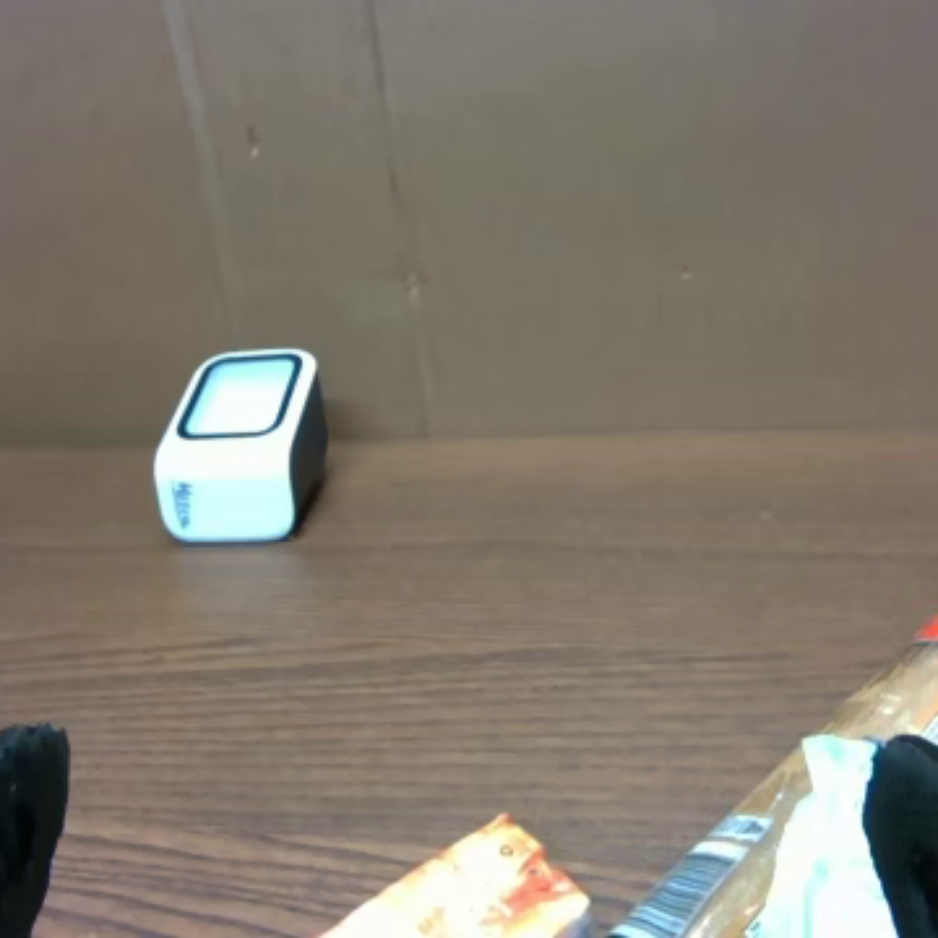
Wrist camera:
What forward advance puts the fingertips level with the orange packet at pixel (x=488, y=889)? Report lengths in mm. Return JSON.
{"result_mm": 109}

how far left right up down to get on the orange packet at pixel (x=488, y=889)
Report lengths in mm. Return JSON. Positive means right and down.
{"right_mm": 6, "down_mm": 155}

